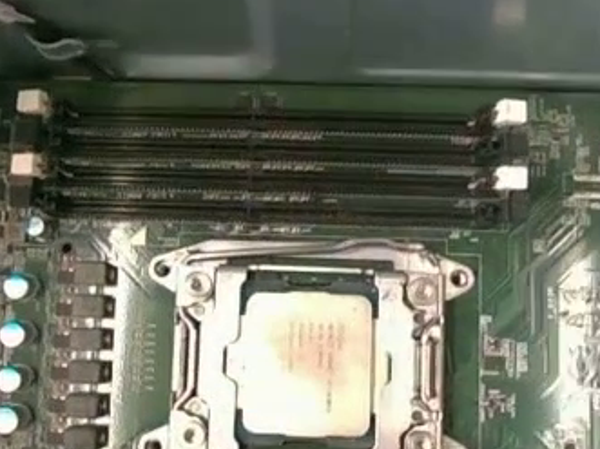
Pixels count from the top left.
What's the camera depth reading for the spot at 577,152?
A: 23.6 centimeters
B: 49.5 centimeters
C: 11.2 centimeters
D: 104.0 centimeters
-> A: 23.6 centimeters
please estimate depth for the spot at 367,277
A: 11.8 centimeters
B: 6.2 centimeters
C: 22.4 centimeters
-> C: 22.4 centimeters
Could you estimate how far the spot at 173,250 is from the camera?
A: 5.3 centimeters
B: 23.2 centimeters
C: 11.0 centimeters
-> B: 23.2 centimeters
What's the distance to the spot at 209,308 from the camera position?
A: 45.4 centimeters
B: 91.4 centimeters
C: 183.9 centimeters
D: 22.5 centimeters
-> D: 22.5 centimeters
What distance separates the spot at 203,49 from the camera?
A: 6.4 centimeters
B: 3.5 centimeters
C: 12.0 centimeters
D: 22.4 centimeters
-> D: 22.4 centimeters
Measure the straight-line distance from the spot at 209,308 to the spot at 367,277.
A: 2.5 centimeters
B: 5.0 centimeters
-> B: 5.0 centimeters
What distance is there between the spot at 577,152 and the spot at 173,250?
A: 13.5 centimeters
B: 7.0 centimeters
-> A: 13.5 centimeters
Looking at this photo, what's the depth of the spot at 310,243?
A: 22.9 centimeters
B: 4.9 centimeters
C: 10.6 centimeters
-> A: 22.9 centimeters
